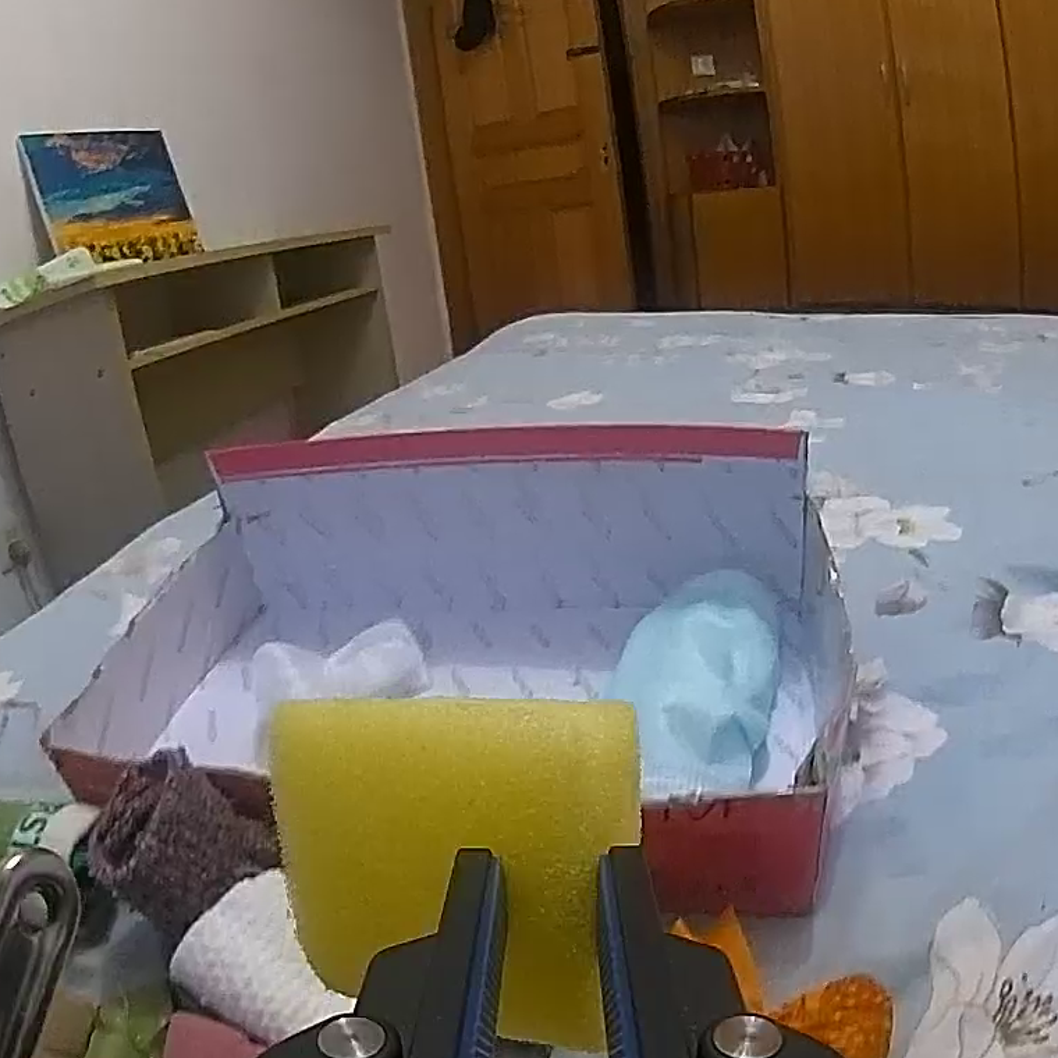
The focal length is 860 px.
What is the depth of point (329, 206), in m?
2.52
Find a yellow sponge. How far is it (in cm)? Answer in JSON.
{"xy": [382, 790], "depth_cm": 13.6}
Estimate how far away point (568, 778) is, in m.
0.13
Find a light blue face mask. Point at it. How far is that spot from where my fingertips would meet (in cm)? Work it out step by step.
Where the fingertips would meet: pixel (564, 891), depth ≈ 12.9 cm
Light blue face mask: pixel (698, 670), depth ≈ 29.1 cm
Ahead = object depth - fingertip depth = 29.1 - 12.9 = 16.2 cm
Right of the fingertips ≈ 4.7 cm
Down from the fingertips ≈ -3.1 cm
Distance = √(ahead² + right² + down²) = √(16.2² + 4.7² + (-3.1)²) = 17.2 cm
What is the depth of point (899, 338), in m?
1.05
